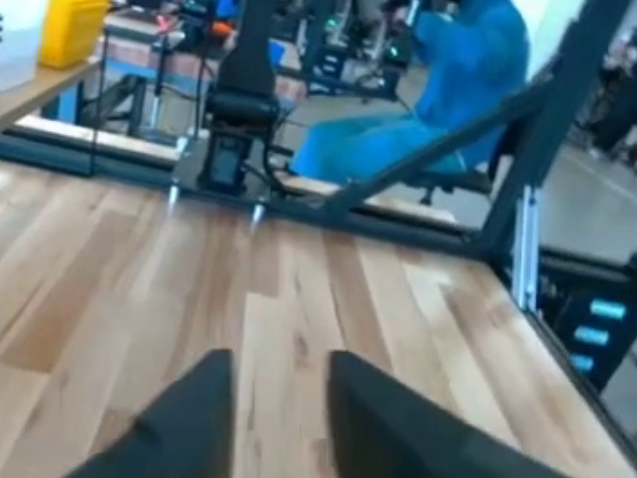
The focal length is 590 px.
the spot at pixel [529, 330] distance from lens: 66.1 cm
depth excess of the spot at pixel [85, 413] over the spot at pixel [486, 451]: 28.9 cm
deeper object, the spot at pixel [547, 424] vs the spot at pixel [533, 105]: the spot at pixel [533, 105]
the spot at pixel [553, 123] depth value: 73.7 cm
